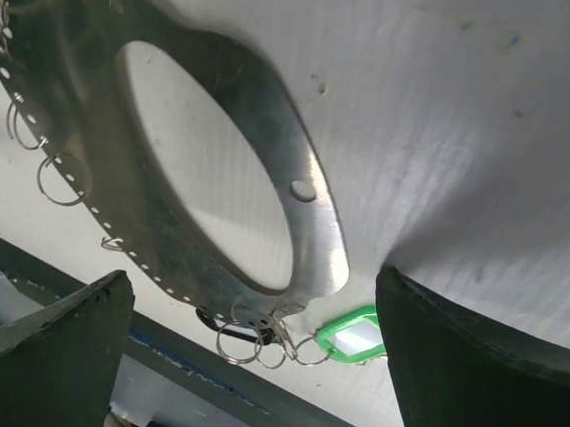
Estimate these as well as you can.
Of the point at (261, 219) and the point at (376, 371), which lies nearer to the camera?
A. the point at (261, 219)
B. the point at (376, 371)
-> A.
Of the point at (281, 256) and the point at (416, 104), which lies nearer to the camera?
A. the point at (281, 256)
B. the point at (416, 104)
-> B.
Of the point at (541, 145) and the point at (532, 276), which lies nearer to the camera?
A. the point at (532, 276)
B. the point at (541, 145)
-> B.
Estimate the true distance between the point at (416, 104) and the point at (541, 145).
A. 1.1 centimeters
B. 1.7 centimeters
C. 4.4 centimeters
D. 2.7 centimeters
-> D.
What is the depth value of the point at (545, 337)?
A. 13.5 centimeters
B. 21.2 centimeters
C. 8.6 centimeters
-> A.
